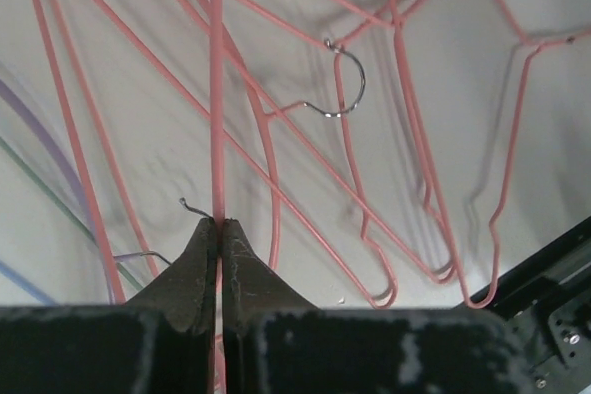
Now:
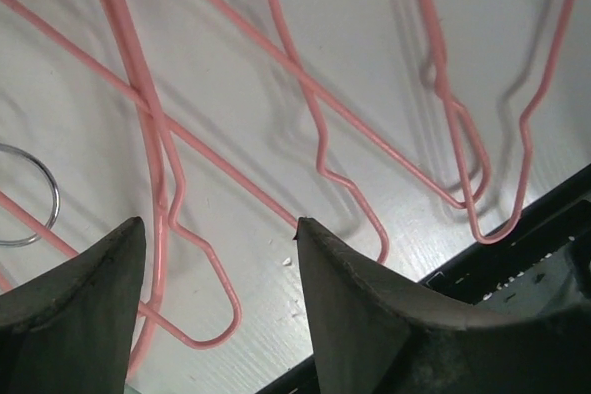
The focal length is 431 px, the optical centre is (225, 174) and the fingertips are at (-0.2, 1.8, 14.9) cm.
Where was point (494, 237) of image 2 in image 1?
[478, 297]
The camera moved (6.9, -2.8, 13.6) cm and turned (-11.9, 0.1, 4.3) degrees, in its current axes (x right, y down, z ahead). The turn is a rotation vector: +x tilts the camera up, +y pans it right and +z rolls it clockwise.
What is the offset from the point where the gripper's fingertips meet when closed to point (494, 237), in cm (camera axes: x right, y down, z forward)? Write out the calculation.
Same point in image 1: (478, 297)
Lens distortion: small
With the camera's turn undone = (478, 297) rotated by (11.9, -0.1, -4.3) degrees = (474, 186)
Shift in y = 186 - 237 = -51 px
Pixels from centre = 186 - 174 = 12 px
Depth = (focal length × move down - pixels from centre × move ahead) / shift = (431 × (-2.8) - 12 × 13.6) / (-51) = (-1206.8 - 163.2) / (-51) = -1370 / (-51) = 26.9 cm
Right of the camera ≈ 17.0 cm
Down from the camera ≈ 4.0 cm
Offset = (right, down, depth) - fingertips = (17.0, 4.0, 26.9) - (-0.2, 1.8, 14.9) = (17.2, 2.2, 12.0) cm
Between the fingers? no
